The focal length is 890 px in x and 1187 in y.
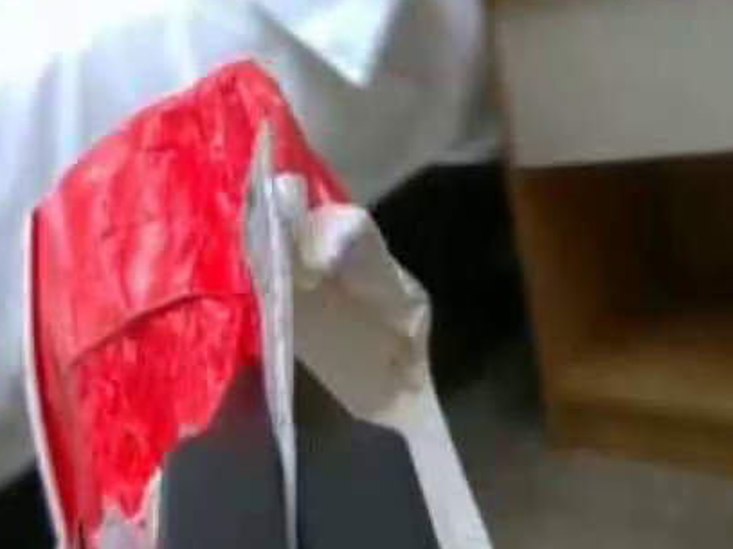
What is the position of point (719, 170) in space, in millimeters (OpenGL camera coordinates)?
(432, 97, -1207)

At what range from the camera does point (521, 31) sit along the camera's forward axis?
0.978 m

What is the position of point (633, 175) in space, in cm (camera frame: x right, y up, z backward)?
(32.9, 9.3, -120.7)

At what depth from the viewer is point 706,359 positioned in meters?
1.063

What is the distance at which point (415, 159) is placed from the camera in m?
0.947

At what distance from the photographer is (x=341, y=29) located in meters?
0.790

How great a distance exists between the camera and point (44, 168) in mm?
676

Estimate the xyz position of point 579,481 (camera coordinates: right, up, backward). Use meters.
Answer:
(0.235, -0.179, -1.063)

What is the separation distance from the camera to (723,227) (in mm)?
1224

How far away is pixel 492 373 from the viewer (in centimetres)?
132.3

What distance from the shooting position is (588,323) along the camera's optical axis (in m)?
1.144

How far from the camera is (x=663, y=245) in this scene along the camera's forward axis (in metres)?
1.260

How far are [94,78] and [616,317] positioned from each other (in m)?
0.725
